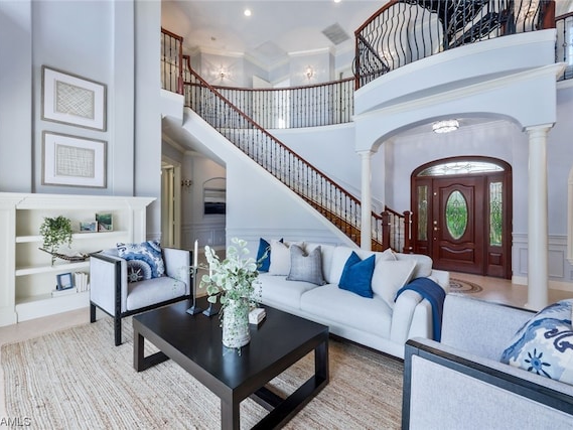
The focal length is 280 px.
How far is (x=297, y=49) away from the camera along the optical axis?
7.59m

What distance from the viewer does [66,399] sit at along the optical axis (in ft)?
5.88

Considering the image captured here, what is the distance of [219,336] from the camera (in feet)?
5.91

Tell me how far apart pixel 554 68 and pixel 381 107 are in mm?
1821

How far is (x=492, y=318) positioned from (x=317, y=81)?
24.7 ft

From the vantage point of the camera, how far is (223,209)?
8.04m

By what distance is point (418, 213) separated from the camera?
20.1ft

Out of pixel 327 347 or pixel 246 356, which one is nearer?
pixel 246 356

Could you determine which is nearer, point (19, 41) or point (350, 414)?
point (350, 414)

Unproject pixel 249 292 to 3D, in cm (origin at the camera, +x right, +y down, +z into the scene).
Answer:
(-22, 45, 164)

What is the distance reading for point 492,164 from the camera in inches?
206

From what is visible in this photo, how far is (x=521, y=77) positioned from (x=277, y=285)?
3.52 m

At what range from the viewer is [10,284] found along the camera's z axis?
9.61 feet

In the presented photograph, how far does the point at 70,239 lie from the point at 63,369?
1.76 meters

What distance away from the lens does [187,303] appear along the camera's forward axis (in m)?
2.40

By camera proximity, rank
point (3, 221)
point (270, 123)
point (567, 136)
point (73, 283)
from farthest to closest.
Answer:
point (270, 123), point (567, 136), point (73, 283), point (3, 221)

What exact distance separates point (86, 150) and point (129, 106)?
884mm

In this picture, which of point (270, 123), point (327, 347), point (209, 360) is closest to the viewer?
point (209, 360)

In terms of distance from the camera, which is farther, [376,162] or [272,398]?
[376,162]

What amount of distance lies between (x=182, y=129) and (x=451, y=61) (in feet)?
14.3

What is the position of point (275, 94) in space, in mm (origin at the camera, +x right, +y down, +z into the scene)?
(-300, -3254, 7559)

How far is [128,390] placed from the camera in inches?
73.9

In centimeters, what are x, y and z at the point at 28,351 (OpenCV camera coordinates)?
(-217, 115, 236)
